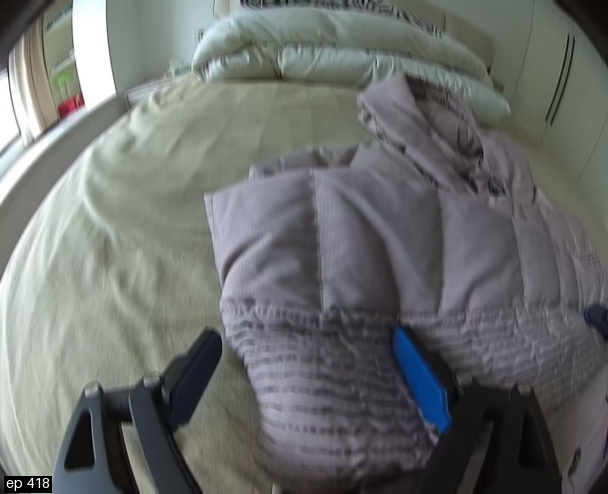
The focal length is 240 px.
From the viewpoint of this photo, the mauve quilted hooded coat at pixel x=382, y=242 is 10.8 centimeters away.
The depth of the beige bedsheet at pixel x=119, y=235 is 15.3 centimeters.
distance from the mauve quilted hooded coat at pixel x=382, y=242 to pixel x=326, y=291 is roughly 3.5 centimeters
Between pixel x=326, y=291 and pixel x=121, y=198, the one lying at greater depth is pixel x=121, y=198.
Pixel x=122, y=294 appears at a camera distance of 12.4 centimeters.
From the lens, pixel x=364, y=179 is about 11.3 centimeters away.
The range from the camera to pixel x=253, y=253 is 10.0 centimeters.
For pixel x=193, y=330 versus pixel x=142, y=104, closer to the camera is pixel x=193, y=330.
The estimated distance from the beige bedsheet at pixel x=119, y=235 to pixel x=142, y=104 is 51.7 centimeters.
